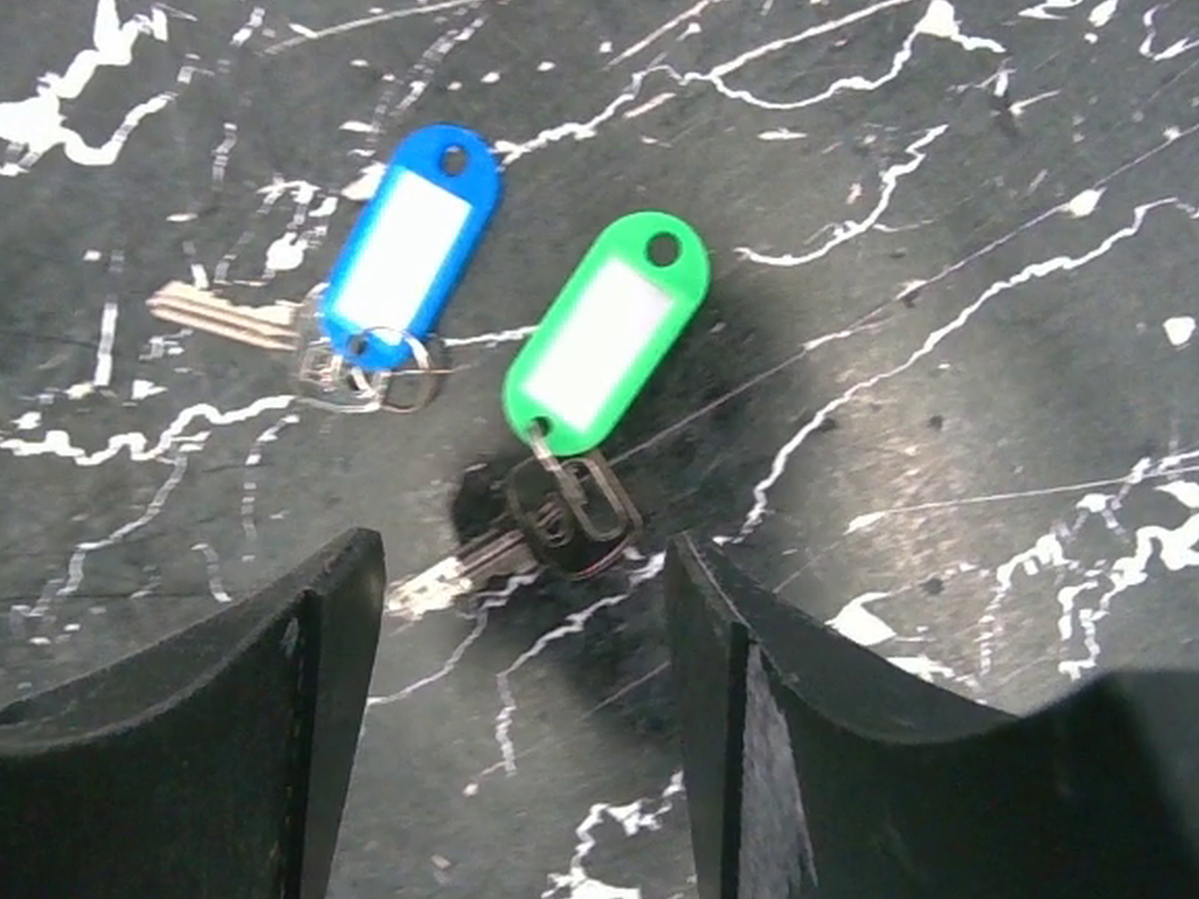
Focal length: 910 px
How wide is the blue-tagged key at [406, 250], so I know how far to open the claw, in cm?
2.2
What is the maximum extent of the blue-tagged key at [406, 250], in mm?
48
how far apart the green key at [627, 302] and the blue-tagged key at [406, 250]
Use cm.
4.3
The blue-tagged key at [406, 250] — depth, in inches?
6.6
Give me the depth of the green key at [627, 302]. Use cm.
16.3
